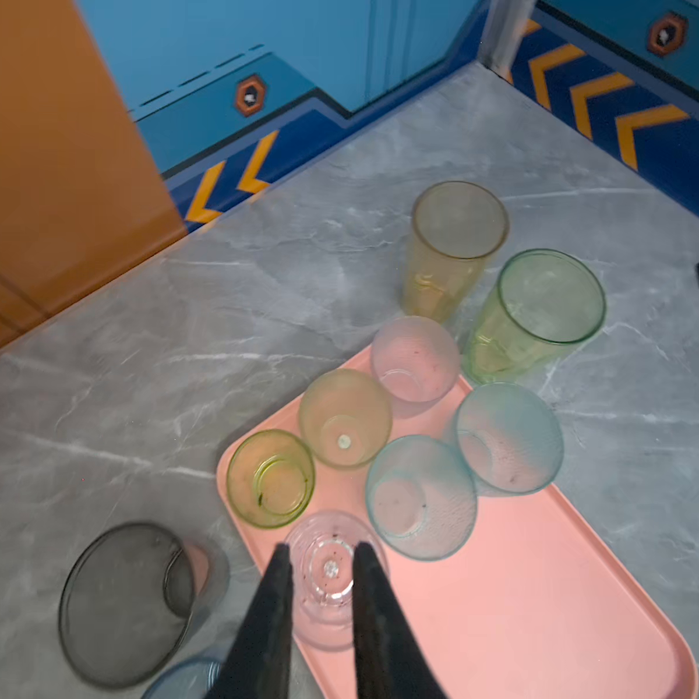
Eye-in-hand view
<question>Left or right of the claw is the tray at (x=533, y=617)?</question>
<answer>right</answer>
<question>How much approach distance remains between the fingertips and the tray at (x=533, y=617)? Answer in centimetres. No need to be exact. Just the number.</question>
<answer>14</answer>
